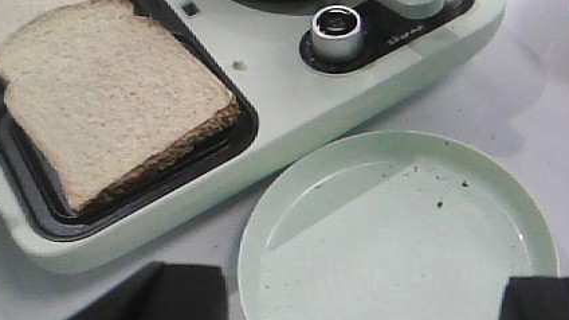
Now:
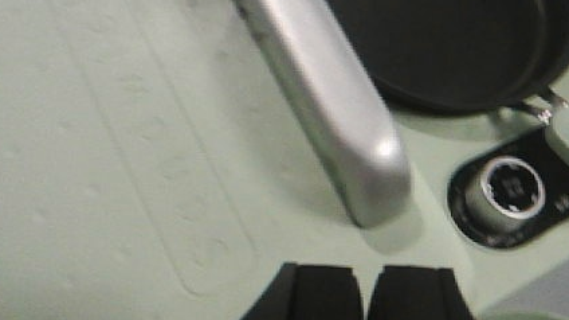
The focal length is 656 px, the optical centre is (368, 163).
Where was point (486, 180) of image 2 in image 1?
[315, 23]
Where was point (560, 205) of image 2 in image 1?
[391, 41]
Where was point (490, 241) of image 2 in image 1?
[331, 69]
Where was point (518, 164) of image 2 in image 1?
[341, 8]
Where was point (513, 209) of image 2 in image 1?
[336, 35]
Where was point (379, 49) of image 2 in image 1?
out of view
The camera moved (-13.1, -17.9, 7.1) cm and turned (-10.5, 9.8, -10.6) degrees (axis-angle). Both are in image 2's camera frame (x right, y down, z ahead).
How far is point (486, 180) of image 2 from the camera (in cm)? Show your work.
Same point in image 1: (315, 23)
Lens distortion: small
With the camera's turn undone = (315, 23) rotated by (10.5, -9.8, 10.6) degrees = (234, -134)
Disparity in y = -134 - 180 = -314 px
Pixels from centre = -134 - 163 = -297 px
Depth = (focal length × move down - pixels from centre × move ahead) / disparity = (656 × (-17.9) - (-297) × 7.1) / (-314) = (-11742.4 - (-2108.7)) / (-314) = -9633.7 / (-314) = 30.7 cm
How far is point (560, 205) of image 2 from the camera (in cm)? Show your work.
Same point in image 1: (391, 41)
Lens distortion: small
With the camera's turn undone = (391, 41) rotated by (10.5, -9.8, 10.6) degrees = (312, -94)
Disparity in y = -94 - 205 = -299 px
Pixels from centre = -94 - 163 = -257 px
Depth = (focal length × move down - pixels from centre × move ahead) / disparity = (656 × (-17.9) - (-257) × 7.1) / (-299) = (-11742.4 - (-1824.7)) / (-299) = -9917.7 / (-299) = 33.2 cm
